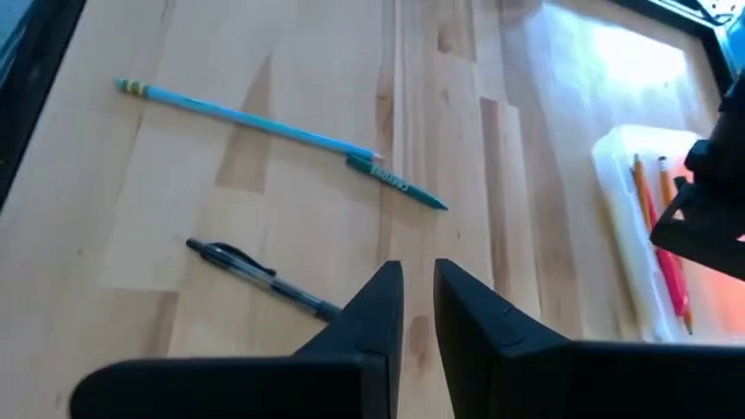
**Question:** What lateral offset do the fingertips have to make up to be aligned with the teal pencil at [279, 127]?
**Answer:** 0.081 metres left

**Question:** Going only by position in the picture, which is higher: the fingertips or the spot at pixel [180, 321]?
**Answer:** the fingertips

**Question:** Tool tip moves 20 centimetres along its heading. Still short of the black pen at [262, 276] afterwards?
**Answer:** nope

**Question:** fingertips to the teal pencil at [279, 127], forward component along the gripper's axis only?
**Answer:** approximately 0.179 metres

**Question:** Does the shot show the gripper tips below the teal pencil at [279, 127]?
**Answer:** yep

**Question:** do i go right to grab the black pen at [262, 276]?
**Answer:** nope

